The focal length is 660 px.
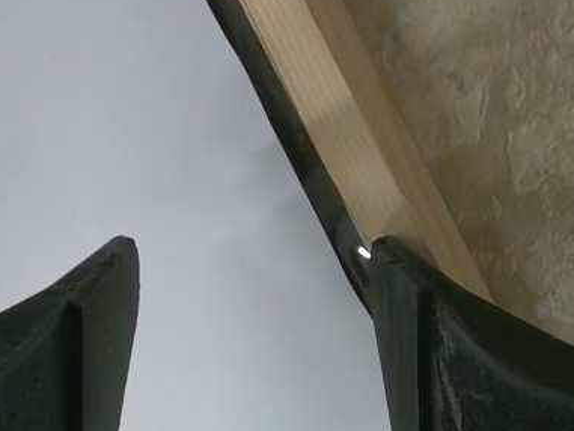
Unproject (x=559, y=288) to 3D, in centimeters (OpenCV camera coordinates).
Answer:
(6.5, 1.7, 16.0)

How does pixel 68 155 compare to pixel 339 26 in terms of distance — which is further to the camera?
pixel 68 155

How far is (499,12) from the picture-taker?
143 mm

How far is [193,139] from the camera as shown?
0.19 metres

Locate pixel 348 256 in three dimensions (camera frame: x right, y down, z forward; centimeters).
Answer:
(1.6, 1.1, 17.9)

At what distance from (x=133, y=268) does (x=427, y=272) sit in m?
0.06

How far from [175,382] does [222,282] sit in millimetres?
50

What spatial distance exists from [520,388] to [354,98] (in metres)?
0.09

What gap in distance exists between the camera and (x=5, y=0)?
8.05 inches

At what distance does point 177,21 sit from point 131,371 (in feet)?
0.43

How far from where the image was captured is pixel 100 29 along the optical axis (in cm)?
19.2

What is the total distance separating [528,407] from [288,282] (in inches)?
5.28

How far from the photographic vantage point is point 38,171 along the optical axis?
8.90 inches

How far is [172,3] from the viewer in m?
0.18

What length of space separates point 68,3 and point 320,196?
0.319 feet

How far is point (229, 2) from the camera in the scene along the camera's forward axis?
0.555ft

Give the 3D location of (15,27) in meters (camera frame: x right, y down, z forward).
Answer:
(-0.089, -0.061, 0.206)

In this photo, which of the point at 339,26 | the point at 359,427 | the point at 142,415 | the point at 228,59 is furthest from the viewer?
the point at 142,415

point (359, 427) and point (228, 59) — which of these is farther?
point (359, 427)

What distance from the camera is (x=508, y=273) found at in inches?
6.45

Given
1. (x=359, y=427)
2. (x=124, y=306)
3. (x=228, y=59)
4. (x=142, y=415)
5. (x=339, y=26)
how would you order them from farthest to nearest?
(x=142, y=415) > (x=359, y=427) > (x=228, y=59) > (x=339, y=26) > (x=124, y=306)

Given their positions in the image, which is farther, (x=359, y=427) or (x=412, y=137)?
(x=359, y=427)

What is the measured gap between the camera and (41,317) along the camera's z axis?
0.09 meters
